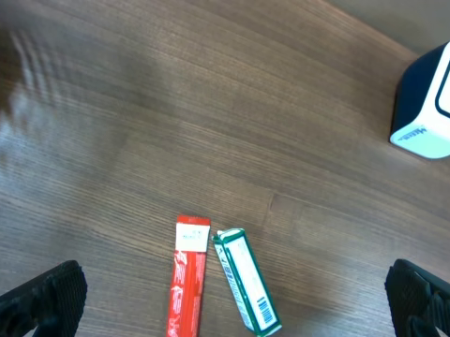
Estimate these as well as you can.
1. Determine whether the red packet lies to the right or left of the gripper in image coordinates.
left
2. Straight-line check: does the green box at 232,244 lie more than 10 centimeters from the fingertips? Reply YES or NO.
YES
